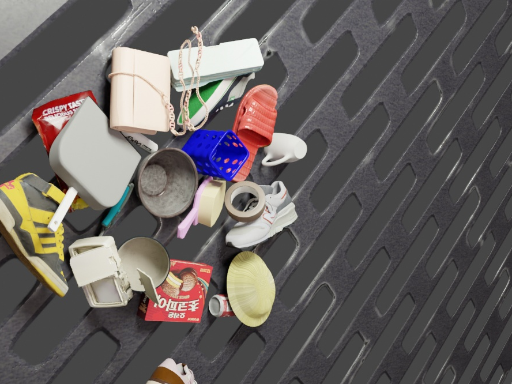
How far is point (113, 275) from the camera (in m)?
0.965
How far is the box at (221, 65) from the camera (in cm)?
109.2
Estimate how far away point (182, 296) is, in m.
1.176
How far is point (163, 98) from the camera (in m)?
0.927
